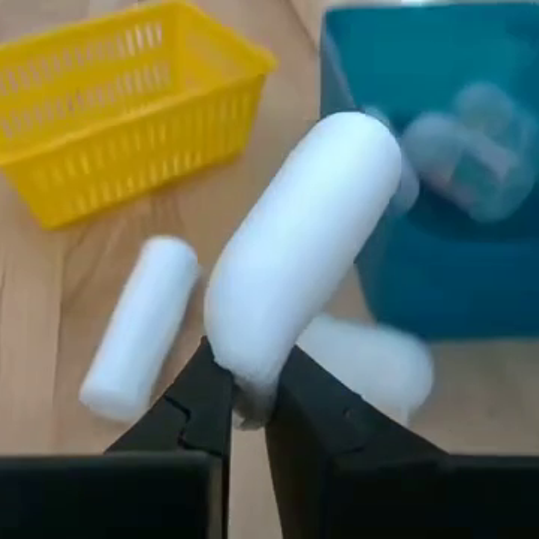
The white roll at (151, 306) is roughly 2.6cm across.
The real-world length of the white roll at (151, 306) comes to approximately 8.2cm.
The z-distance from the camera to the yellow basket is 32.4cm.
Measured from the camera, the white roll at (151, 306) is 20.1cm away.
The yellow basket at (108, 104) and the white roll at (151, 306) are 18.2cm apart.
